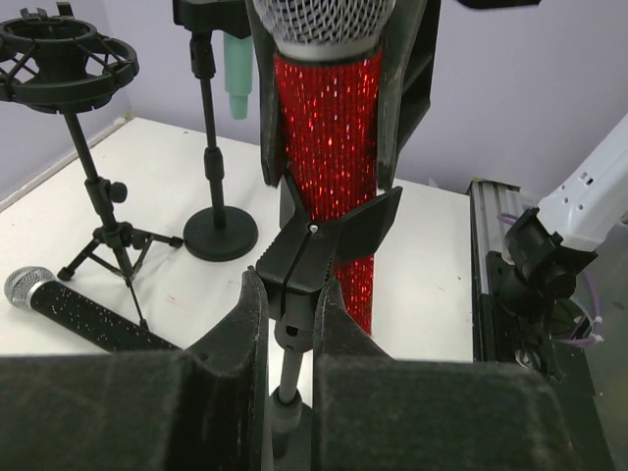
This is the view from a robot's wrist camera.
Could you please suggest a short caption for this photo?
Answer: Microphones and stands on a table
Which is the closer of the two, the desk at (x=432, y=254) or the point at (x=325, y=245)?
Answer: The point at (x=325, y=245)
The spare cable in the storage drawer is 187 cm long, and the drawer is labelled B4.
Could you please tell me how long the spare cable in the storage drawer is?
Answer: 187 cm
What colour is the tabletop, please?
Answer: White
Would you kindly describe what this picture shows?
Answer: A sparkly red microphone is held up in front of the camera, with black stands and a dark microphone lying on a white table behind it.
